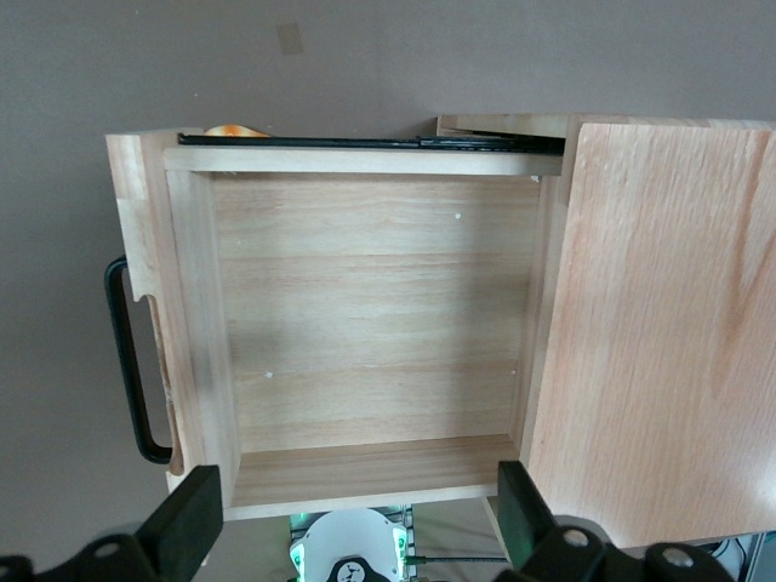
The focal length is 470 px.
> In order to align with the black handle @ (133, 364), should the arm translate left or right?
left
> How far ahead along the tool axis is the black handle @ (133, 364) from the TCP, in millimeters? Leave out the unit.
174
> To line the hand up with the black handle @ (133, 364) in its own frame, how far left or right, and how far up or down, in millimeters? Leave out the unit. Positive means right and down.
-173, 24
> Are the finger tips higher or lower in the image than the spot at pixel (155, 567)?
higher
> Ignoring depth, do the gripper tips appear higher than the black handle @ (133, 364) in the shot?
no
